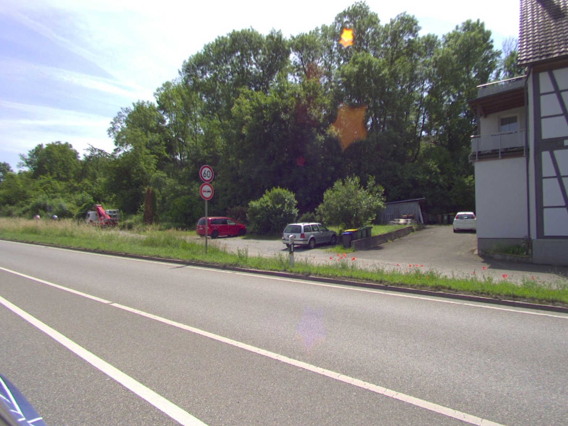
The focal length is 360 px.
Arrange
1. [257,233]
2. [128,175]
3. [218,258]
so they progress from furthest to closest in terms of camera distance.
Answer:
[128,175]
[257,233]
[218,258]

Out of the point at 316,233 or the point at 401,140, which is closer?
the point at 316,233

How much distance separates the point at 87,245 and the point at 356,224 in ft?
51.6

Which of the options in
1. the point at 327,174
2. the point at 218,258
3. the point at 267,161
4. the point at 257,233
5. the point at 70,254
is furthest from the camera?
the point at 267,161

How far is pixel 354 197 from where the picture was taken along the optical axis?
21.5 metres

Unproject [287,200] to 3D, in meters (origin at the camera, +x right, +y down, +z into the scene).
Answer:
(0.24, -0.98, 28.69)

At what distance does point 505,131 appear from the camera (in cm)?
1647

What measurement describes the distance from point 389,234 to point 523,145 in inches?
373

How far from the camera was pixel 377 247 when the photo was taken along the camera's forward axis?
70.3 feet

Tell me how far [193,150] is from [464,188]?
163ft

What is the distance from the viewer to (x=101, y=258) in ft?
46.3

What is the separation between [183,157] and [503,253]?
6199 centimetres

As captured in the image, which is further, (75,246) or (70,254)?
(75,246)

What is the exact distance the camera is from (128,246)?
17.9m

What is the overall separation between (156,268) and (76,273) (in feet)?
6.94

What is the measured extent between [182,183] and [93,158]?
3771cm

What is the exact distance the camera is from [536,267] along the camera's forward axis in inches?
525

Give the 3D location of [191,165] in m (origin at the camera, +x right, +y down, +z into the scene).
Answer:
(-17.92, -9.03, 68.86)

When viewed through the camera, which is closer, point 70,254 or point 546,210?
point 546,210

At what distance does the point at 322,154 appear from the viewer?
3731 centimetres

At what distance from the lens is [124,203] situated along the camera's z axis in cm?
5481

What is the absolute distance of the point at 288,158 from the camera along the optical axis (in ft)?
126

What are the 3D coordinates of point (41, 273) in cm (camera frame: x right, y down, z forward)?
(-687, 165, 1017)
